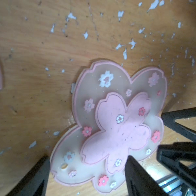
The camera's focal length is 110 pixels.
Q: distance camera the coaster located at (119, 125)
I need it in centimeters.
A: It's about 13 centimeters away.
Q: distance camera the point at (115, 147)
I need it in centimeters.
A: It's about 13 centimeters away.
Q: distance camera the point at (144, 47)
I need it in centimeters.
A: It's about 12 centimeters away.
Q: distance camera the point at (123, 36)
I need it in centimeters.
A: It's about 10 centimeters away.
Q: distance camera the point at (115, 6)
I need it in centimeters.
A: It's about 9 centimeters away.
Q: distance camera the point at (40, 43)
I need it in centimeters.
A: It's about 7 centimeters away.
